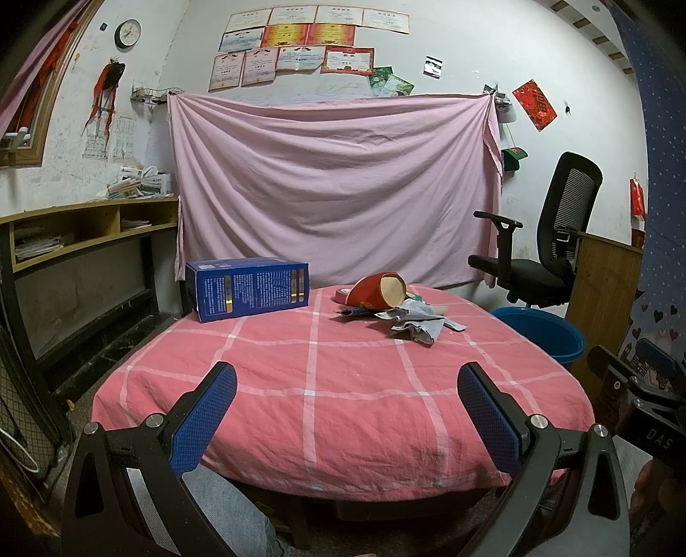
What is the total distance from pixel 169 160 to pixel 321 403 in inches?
59.92

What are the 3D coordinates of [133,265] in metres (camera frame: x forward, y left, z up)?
(1.160, 1.217, 0.136)

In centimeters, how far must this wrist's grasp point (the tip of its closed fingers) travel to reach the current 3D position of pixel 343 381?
12.2

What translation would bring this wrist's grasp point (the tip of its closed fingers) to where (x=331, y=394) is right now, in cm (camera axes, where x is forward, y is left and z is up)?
(9.0, 1.1, -5.9)

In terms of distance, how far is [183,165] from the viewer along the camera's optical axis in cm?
104.5

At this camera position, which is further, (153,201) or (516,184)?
(516,184)

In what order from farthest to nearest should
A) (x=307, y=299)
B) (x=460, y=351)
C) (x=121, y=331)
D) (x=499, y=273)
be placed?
(x=121, y=331)
(x=499, y=273)
(x=307, y=299)
(x=460, y=351)

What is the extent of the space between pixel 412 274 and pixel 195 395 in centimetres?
133.5

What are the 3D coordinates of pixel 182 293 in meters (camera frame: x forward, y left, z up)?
(1.318, 0.938, -0.023)

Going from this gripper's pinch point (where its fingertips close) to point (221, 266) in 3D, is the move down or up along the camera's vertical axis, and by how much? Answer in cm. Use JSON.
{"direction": "up", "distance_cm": 6.9}

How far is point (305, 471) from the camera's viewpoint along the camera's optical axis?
162 mm

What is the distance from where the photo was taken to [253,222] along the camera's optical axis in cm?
118.8

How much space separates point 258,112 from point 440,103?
943 millimetres

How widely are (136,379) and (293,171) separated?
1144mm

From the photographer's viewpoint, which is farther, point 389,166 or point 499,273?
point 389,166

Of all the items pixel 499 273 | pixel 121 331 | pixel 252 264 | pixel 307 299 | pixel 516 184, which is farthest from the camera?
pixel 516 184

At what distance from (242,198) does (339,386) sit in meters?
1.178

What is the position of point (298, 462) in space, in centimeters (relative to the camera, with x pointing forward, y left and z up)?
(16.5, 3.4, -13.0)

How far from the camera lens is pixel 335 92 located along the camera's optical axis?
1073 mm

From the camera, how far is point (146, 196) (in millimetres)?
912

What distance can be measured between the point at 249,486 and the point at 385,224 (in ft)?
4.067

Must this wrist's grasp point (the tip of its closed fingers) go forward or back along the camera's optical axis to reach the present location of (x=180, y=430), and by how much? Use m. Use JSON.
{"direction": "back", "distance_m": 0.071}

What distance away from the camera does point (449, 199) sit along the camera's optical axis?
1239mm

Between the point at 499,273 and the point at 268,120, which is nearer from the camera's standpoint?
the point at 499,273

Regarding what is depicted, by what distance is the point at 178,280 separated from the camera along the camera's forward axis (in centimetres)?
122.3

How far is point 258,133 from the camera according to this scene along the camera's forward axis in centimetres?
106.4

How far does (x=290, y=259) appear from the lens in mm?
1253
